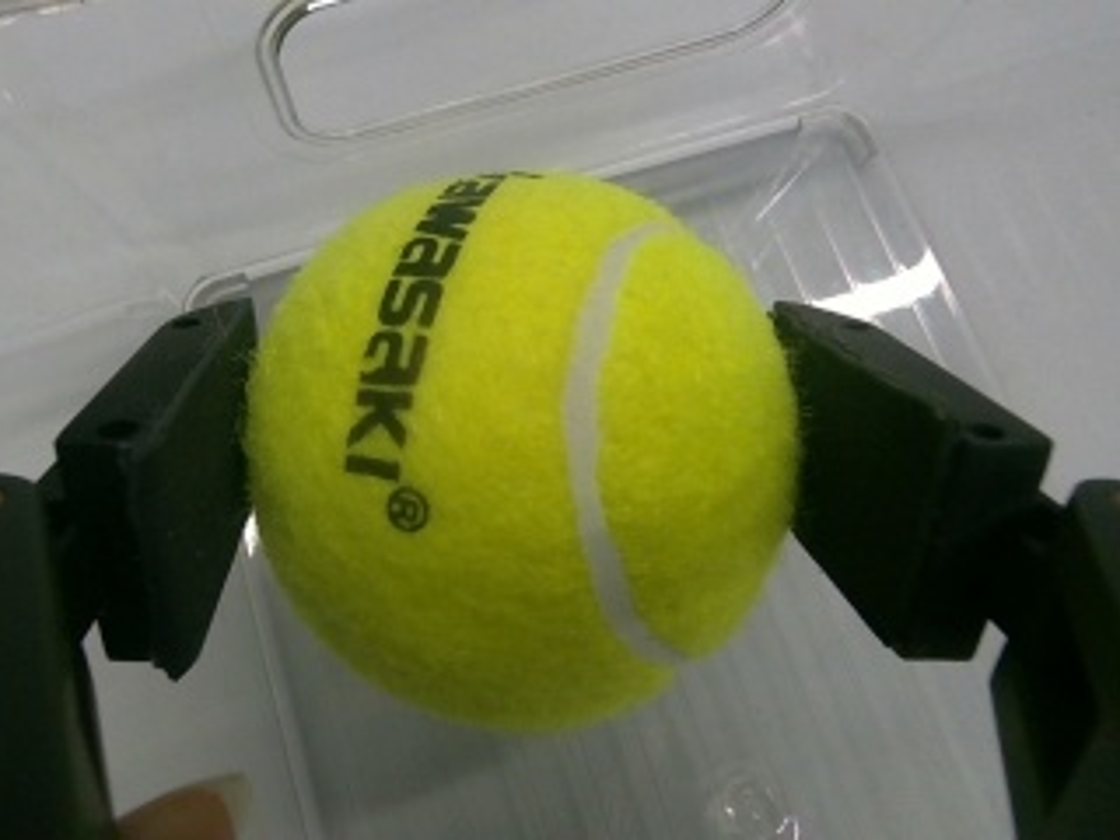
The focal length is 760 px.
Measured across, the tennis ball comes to 6.6cm.
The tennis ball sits 7.7cm from the camera.
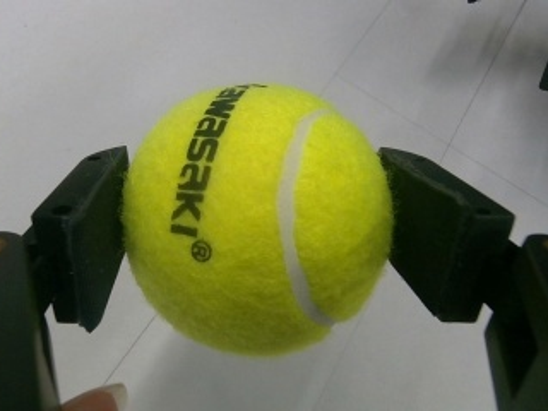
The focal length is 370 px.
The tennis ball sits 7.6cm from the camera.
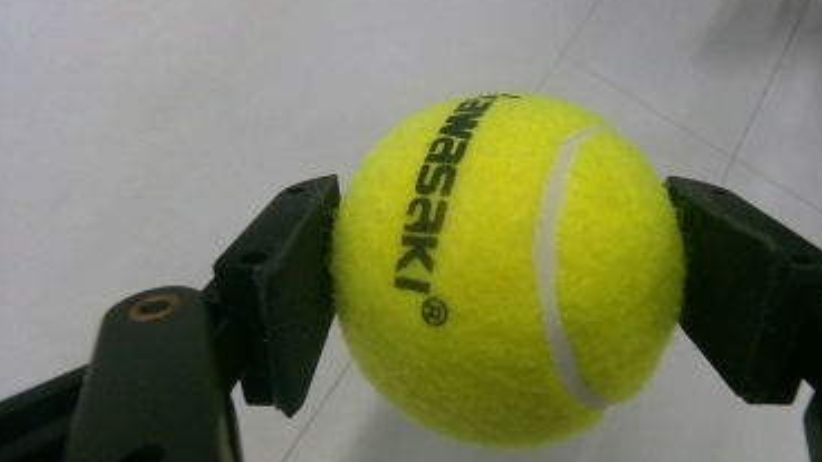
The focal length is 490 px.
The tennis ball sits 7.6cm from the camera.
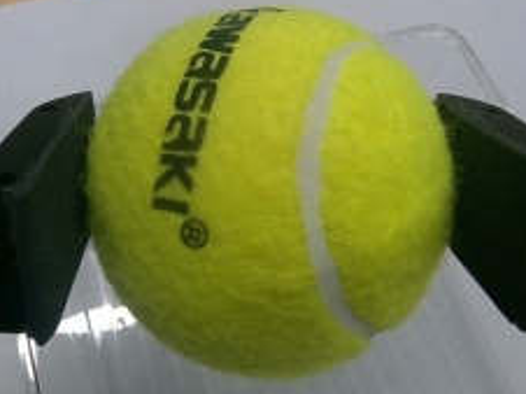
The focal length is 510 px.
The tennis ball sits 7.7cm from the camera.
